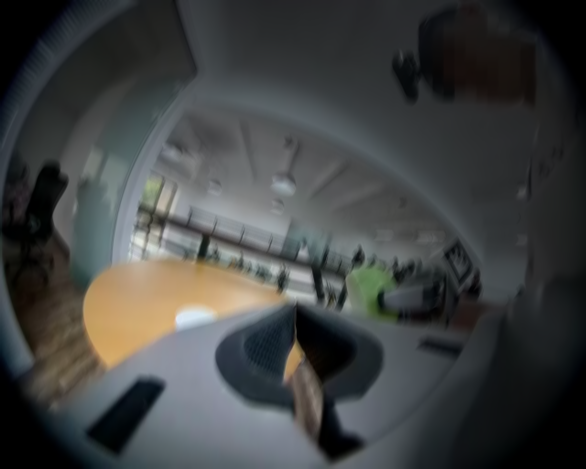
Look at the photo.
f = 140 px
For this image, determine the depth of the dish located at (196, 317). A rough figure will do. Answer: The depth is 0.4m.
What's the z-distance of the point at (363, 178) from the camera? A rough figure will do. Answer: That's 4.2m.
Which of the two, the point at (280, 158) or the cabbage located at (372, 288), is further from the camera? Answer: It would be the point at (280, 158).
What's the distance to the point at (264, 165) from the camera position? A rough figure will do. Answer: I'd estimate 5.3m.
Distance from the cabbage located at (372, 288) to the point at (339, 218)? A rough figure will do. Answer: Around 7.6m.
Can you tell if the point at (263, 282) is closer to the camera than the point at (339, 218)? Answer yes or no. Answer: Yes.
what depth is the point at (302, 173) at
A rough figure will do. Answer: It's roughly 5.4m from the lens.
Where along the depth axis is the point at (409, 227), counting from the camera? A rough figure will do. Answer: Maybe 5.2m.
